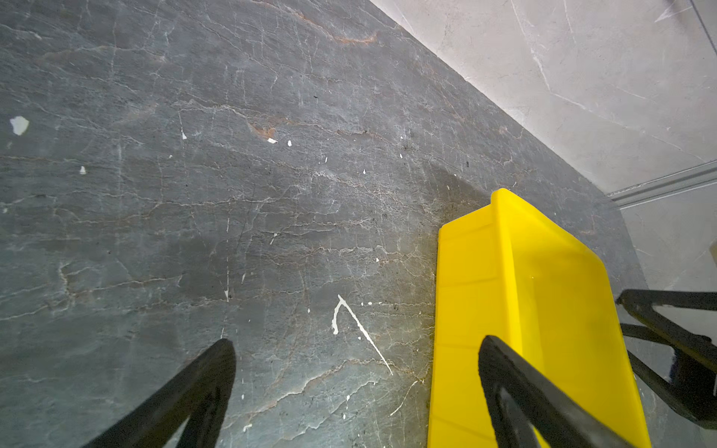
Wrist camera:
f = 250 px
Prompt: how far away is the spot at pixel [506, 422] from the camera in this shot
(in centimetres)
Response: ~8.0 cm.

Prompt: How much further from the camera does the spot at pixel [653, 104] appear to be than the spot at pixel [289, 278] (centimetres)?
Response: ~27.6 cm.

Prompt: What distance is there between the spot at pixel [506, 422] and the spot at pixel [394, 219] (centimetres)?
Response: ~17.1 cm.

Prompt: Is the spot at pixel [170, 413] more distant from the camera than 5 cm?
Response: Yes.

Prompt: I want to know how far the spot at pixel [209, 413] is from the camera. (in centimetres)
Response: ~8.2 cm.

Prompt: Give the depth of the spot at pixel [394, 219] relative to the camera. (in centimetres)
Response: ~24.0 cm.

